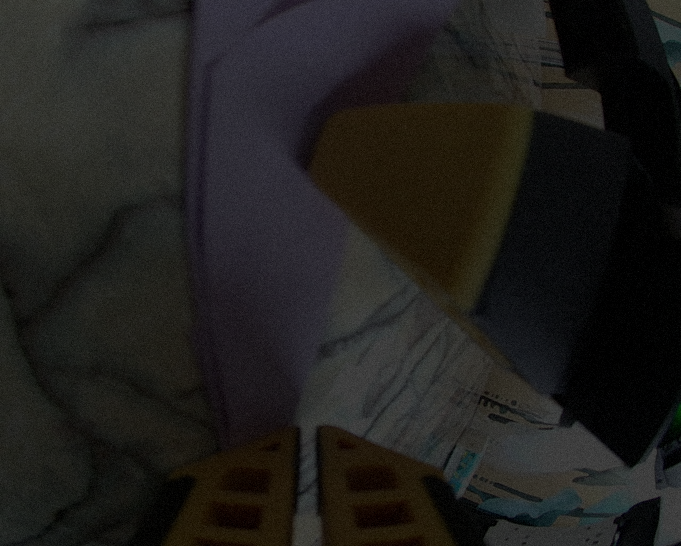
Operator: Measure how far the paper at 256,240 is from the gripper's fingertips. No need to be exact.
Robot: Roughly 6 cm.
